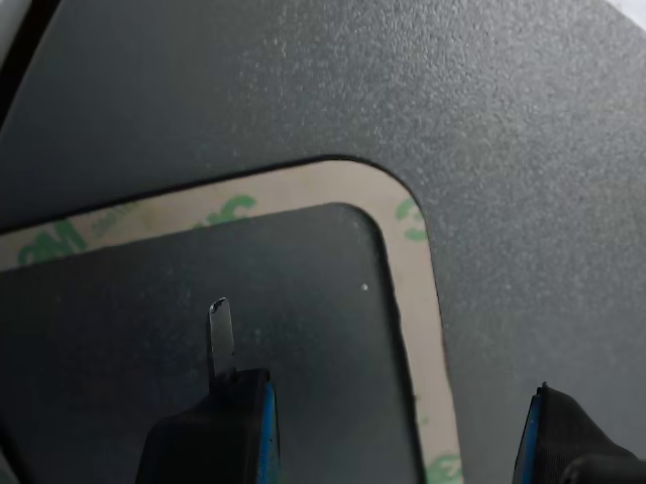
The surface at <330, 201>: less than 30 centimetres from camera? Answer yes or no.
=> Yes
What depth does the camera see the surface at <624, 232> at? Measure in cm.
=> The surface at <624, 232> sits about 17.5 centimetres away.
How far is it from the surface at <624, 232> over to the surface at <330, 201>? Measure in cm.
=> I get 8.1 centimetres.
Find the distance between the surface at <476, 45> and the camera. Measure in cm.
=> 15.7 centimetres or so.
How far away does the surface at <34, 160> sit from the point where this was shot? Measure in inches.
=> 6.5 inches or so.
